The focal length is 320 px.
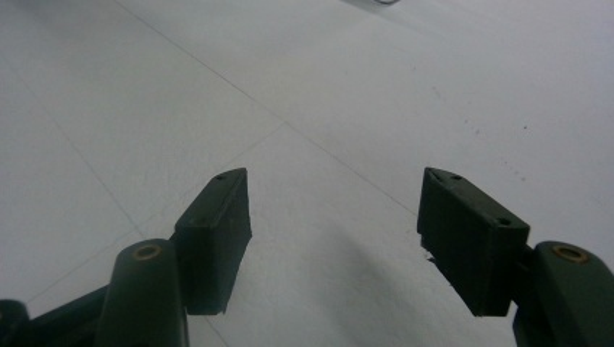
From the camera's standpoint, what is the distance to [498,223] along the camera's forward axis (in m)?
0.067

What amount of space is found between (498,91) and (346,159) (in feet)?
0.385

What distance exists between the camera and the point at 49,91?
19.7 cm

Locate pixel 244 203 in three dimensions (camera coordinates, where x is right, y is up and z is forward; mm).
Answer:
(-19, -9, 96)

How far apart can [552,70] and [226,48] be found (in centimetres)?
22.9

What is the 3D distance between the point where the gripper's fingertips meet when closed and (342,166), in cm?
5.4

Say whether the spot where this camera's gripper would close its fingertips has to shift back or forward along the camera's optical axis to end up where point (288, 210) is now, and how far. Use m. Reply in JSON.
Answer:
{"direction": "forward", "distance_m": 0.037}

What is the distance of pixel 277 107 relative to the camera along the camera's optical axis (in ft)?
0.626

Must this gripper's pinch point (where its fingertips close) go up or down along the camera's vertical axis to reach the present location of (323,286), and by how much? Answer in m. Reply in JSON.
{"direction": "down", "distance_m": 0.040}

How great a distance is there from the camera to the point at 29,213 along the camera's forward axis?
147 mm

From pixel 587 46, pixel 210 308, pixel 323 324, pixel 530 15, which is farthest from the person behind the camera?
pixel 530 15

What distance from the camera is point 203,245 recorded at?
0.068m

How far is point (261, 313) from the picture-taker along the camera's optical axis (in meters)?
0.122

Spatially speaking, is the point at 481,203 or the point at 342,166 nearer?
the point at 481,203

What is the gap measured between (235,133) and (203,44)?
9.6 cm

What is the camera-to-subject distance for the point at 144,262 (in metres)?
0.063

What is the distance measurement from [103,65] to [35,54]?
0.053 metres

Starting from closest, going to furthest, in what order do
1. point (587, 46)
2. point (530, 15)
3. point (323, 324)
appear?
1. point (323, 324)
2. point (587, 46)
3. point (530, 15)

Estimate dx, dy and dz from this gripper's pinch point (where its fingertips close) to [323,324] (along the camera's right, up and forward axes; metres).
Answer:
(-0.002, -0.051, 0.008)

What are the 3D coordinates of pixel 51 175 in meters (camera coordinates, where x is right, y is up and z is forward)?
(-0.130, -0.001, 0.160)

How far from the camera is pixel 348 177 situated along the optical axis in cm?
16.1

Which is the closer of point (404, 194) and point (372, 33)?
point (404, 194)

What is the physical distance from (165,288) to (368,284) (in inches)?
3.62

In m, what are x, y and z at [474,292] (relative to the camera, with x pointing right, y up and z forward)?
(0.039, -0.028, 0.073)

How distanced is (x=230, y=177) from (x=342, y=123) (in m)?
0.104

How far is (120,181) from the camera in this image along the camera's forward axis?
15.8 cm

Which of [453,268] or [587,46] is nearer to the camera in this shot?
[453,268]
